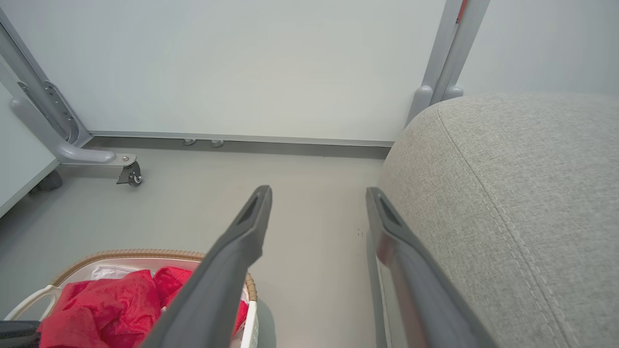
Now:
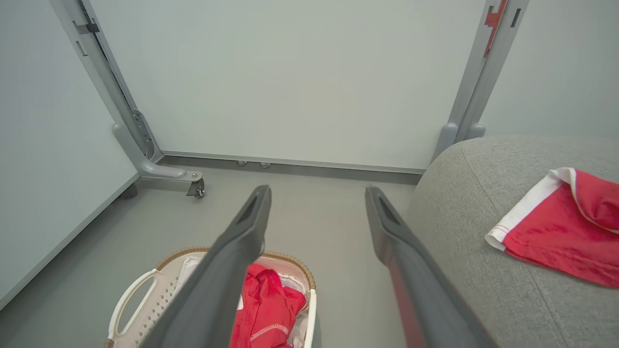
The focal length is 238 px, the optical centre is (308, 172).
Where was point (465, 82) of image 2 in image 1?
[441, 35]
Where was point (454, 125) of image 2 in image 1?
[429, 89]
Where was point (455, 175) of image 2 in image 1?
[430, 146]
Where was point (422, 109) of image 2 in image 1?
[392, 70]
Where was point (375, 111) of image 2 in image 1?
[338, 74]
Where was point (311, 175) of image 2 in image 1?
[270, 153]
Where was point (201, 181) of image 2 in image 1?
[135, 165]
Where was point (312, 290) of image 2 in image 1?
[252, 302]
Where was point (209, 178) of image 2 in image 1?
[147, 161]
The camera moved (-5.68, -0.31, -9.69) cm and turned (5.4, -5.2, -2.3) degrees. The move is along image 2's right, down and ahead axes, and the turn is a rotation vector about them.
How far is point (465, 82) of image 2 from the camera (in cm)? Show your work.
Match in image 1: (441, 35)
Lens distortion: small
With the camera's turn undone = (441, 35) rotated by (-5.4, 5.2, 2.3) degrees = (469, 62)
Disparity in y = 62 − 82 = -20 px
Pixels from centre = 62 − 172 = -110 px
Depth = (focal length × move down − pixels from centre × move ahead) ÷ disparity = (238 × (-0.31) − (-110) × (-9.69)) ÷ (-20) = (-73.78 − 1065.9) ÷ (-20) = -1139.68 ÷ (-20) = 57.0 cm
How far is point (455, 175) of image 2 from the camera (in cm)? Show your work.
Match in image 1: (430, 146)
Lens distortion: small
With the camera's turn undone = (430, 146) rotated by (-5.4, 5.2, 2.3) degrees = (459, 173)
Disparity in x = 459 − 455 = 4 px, too small to triangulate
Depth by eye ≈ 34.6 cm
